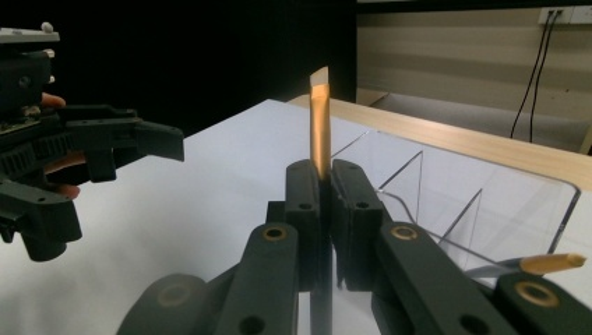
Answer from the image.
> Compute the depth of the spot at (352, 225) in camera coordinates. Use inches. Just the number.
2.9
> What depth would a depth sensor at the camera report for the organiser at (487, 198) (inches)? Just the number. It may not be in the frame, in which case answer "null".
7.4
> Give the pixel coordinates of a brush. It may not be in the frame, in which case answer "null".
(320, 123)
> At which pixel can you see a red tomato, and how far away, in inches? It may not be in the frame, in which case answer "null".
null
